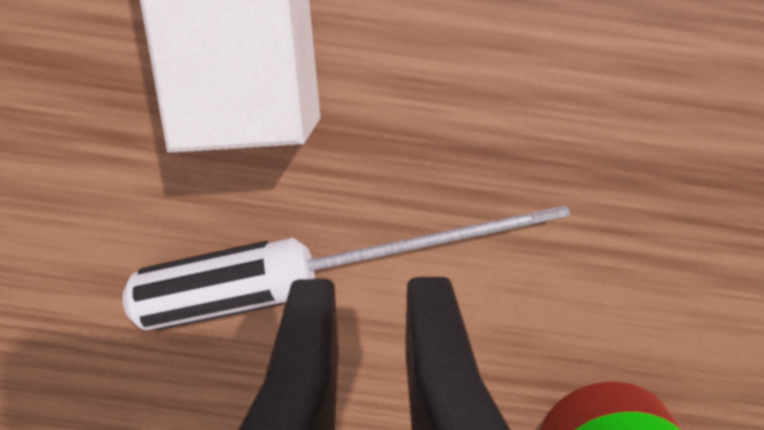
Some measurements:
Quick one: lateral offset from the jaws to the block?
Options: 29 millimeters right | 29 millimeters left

29 millimeters left

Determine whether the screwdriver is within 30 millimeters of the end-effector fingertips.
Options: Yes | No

No

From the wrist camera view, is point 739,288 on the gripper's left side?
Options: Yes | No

No

